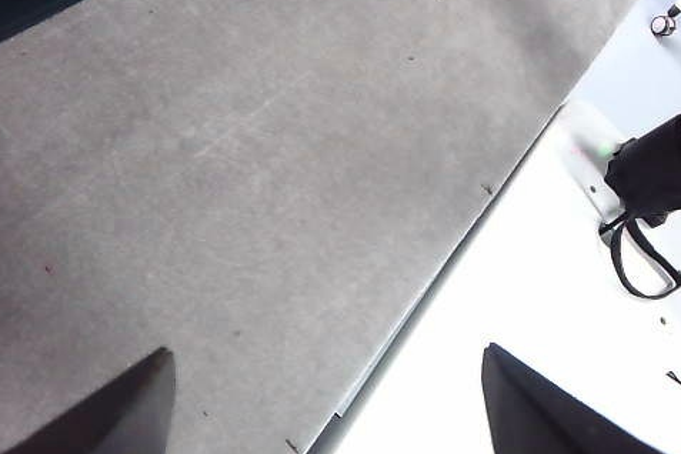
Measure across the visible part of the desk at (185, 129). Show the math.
Real size: about 25.3 cm
Edges: (41, 24), (415, 296)
Size in the image = sqrt((415 - 41)^2 + (296 - 24)^2) = 462 px
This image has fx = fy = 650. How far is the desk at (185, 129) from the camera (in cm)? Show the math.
Distance = focal length * real size / size in the image = 650 * 25.3 / 462 = 35.6 cm
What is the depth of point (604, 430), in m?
0.088
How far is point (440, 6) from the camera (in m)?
0.498
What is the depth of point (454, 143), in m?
0.447
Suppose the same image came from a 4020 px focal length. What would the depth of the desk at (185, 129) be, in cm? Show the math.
Distance = focal length * real size / size in the image = 4020 * 25.3 / 462 = 220.1 cm
